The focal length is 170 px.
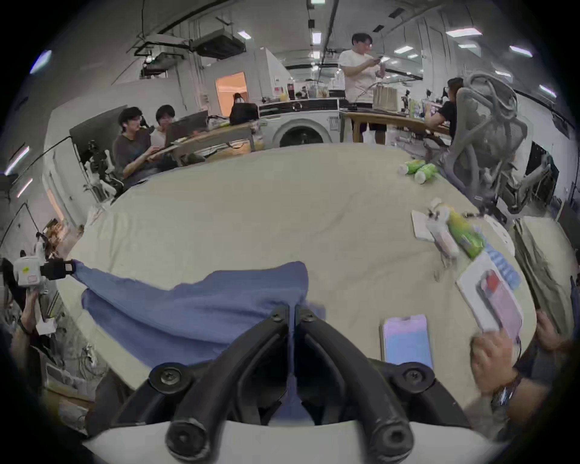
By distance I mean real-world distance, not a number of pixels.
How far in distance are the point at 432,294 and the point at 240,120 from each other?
138.6 centimetres

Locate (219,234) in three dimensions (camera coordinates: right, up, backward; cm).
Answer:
(-16.1, -0.5, -37.2)

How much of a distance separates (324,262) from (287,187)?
0.299 m

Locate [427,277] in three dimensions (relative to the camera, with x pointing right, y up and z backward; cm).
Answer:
(23.2, -7.7, -22.3)

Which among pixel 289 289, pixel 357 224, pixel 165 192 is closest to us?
pixel 289 289

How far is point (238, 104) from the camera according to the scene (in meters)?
1.020

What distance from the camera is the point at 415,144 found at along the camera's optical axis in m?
2.871

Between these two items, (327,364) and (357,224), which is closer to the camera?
(327,364)

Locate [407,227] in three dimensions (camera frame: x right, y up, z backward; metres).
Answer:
(0.253, 0.011, -0.315)

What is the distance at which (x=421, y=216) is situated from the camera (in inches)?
12.86

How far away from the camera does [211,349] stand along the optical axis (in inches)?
6.19

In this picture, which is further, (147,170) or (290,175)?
(147,170)

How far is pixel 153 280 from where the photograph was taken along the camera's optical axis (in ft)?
0.933

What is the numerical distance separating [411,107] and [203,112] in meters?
1.853

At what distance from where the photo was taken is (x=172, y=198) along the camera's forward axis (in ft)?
1.948

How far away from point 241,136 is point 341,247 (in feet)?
4.085

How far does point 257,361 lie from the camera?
0.063 meters

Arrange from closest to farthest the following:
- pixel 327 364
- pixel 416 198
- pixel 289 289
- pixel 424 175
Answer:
pixel 327 364
pixel 289 289
pixel 416 198
pixel 424 175

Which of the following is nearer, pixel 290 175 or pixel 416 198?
pixel 416 198

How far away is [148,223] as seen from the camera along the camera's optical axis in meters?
0.470

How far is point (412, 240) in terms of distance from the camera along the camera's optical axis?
0.945 feet

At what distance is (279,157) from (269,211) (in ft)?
1.531

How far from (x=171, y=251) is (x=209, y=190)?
0.306m
